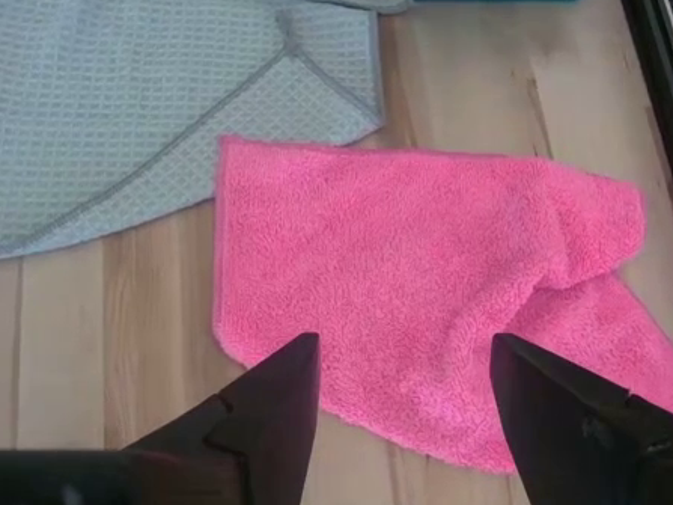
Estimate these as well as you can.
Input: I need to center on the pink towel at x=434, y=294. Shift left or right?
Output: Right.
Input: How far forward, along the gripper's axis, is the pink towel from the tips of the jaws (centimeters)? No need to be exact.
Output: 19 cm.
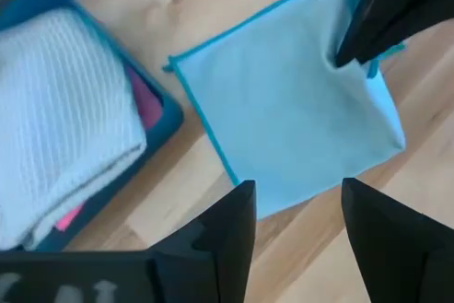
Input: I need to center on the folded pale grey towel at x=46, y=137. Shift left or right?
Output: Left.
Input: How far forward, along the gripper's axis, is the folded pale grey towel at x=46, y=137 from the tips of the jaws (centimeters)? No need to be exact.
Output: 15 cm.
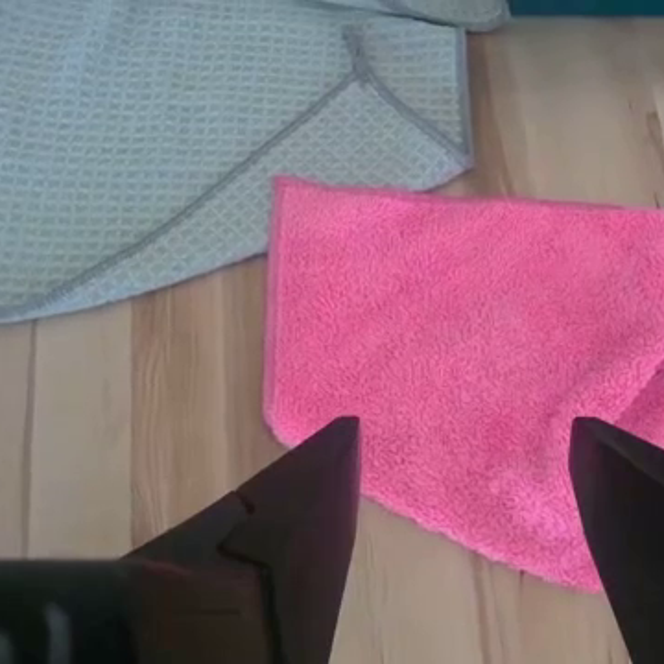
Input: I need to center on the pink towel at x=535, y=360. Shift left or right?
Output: Right.
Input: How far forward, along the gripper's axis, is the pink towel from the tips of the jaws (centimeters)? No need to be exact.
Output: 19 cm.
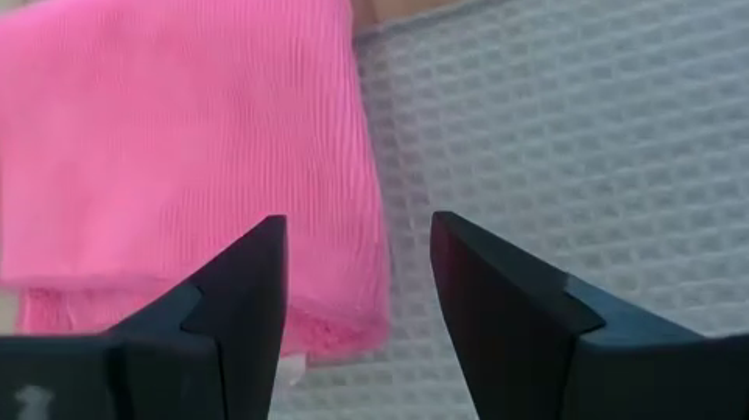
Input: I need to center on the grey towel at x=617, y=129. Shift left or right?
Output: Right.
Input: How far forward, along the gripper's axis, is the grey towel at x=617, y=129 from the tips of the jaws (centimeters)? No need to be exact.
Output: 5 cm.
